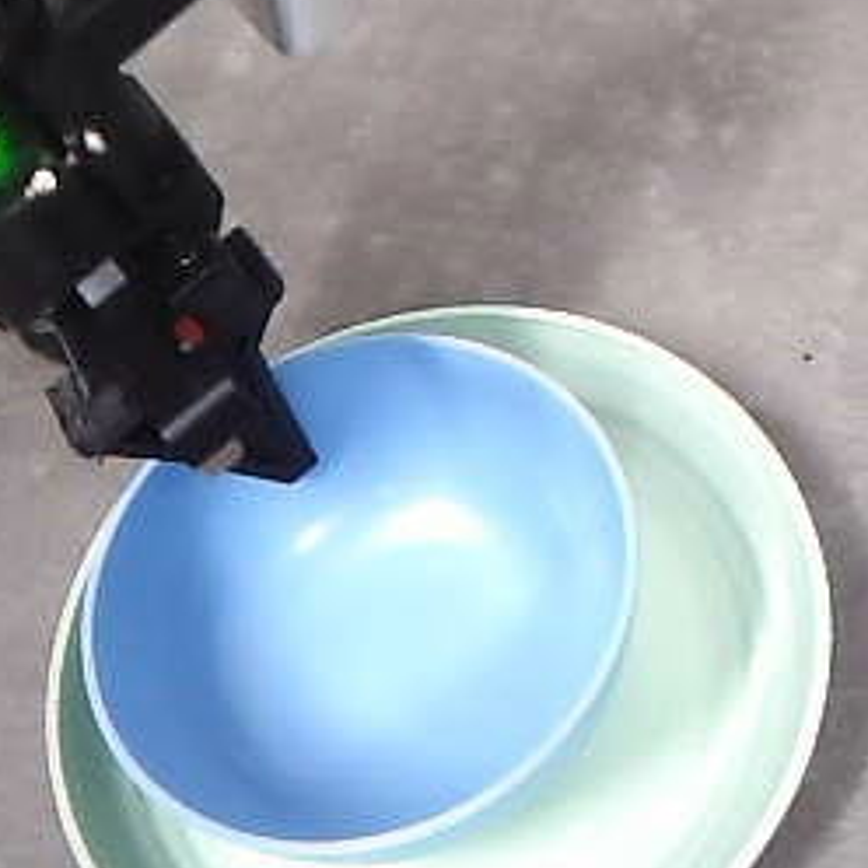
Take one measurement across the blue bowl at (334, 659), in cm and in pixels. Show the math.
Real span ≈ 13.5 cm
Opposite edges: (138, 781), (593, 424)
Span in the image = √((593 - 138)² + (781 - 424)²) = 578 px
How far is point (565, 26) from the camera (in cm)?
52.6
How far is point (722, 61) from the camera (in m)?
0.50
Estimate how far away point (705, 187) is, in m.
0.47
